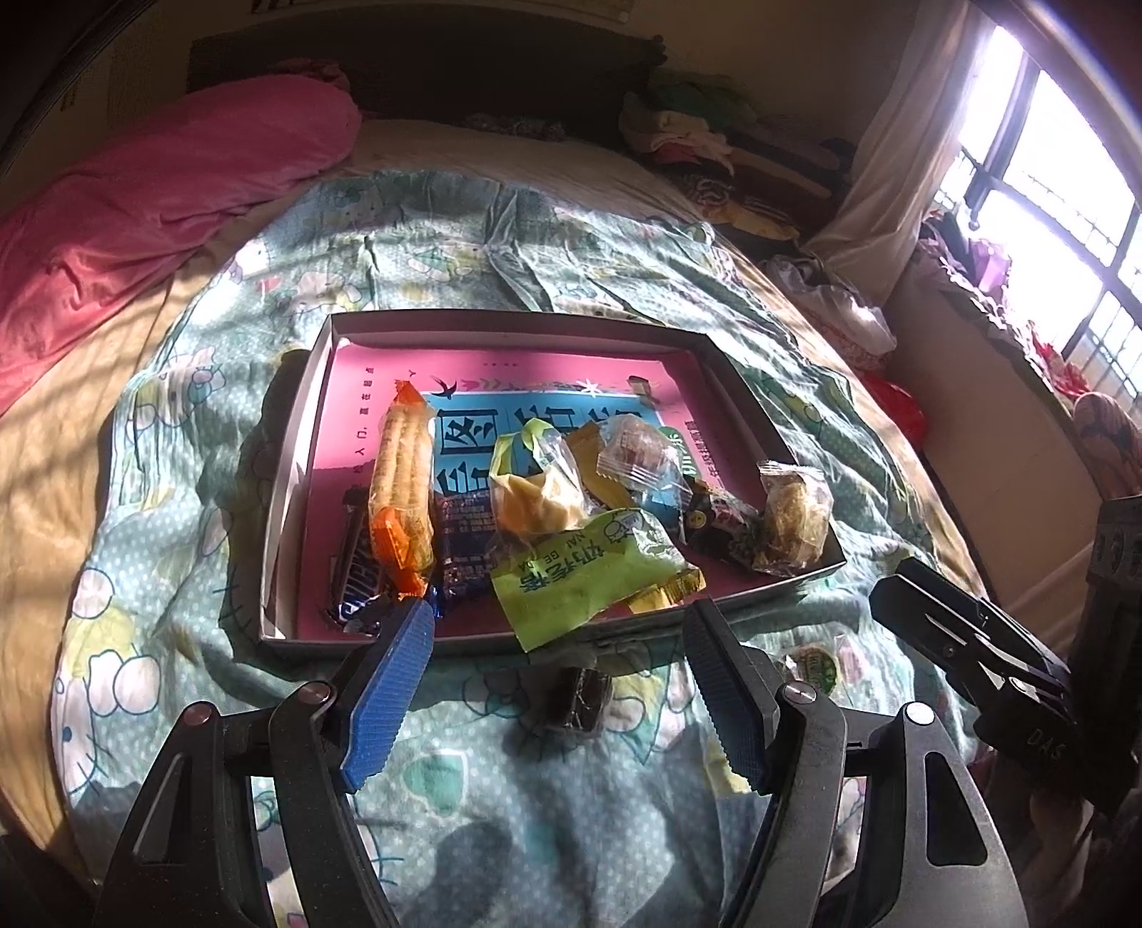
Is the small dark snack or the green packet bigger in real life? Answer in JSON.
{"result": "green packet"}

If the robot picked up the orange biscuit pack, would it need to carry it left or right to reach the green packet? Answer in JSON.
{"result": "right"}

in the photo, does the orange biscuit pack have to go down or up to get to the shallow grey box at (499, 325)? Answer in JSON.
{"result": "up"}

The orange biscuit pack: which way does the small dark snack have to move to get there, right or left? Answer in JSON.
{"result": "left"}

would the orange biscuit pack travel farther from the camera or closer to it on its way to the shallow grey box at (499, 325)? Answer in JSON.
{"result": "farther"}

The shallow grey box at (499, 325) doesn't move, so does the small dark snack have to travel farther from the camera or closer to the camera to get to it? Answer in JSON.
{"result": "farther"}

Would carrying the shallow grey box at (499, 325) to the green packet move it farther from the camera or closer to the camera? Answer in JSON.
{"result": "closer"}

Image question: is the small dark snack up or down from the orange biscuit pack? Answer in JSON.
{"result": "down"}

